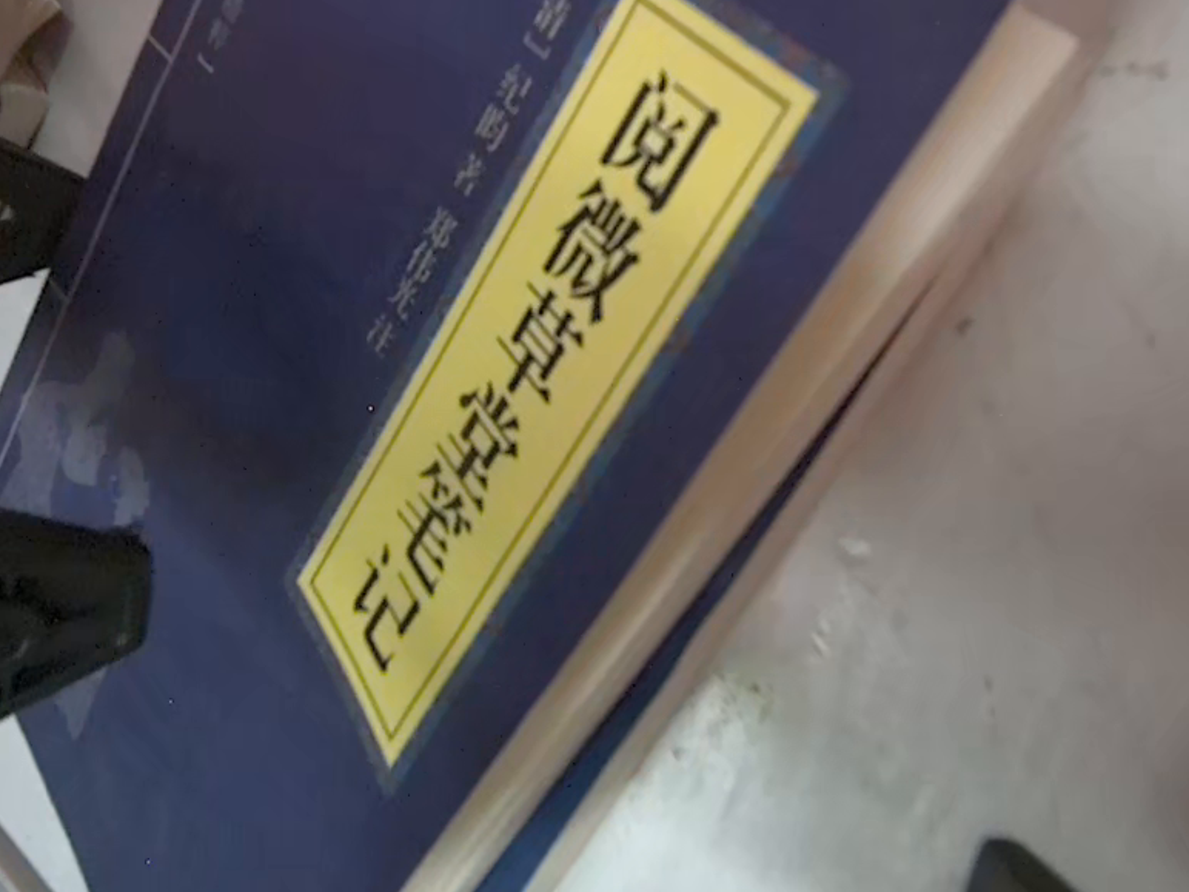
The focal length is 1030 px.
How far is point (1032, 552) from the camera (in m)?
0.115
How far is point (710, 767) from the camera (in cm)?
13.7
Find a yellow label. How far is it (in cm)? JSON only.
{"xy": [684, 113], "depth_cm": 11.6}
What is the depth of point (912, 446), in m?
0.123
